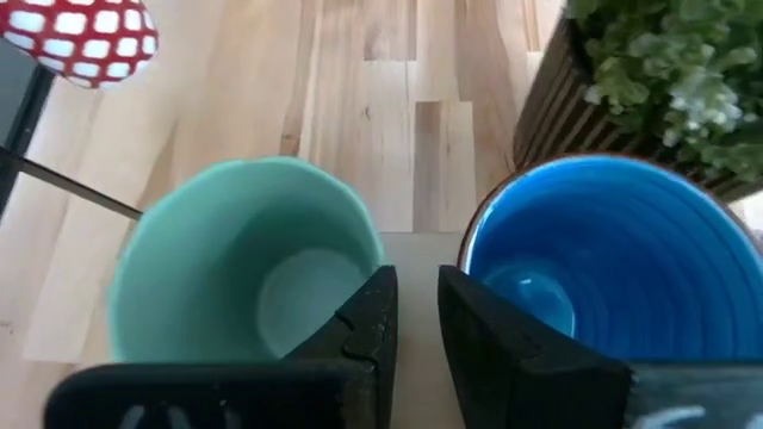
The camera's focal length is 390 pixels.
Input: With the camera's rightward direction counted as positive, is the sideways correction the gripper needs to line up with the blue mug @ [602, 243] negative or positive?
A: negative
B: positive
Output: B: positive
Input: Say someone nudges the blue mug @ [602, 243] straight away from the middle of the picture. Would it slide right or left?
A: right
B: left
Output: A: right
